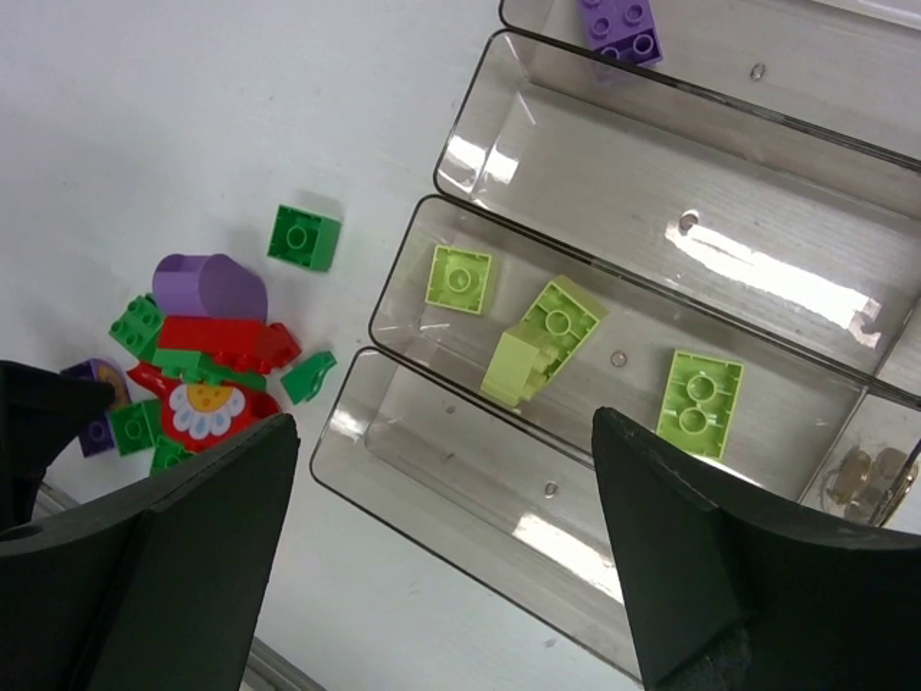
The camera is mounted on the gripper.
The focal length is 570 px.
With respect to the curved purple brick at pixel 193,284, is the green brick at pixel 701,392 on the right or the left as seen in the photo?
right

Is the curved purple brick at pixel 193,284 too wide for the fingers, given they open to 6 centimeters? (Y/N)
N

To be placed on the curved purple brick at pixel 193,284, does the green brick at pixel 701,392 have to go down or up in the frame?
up

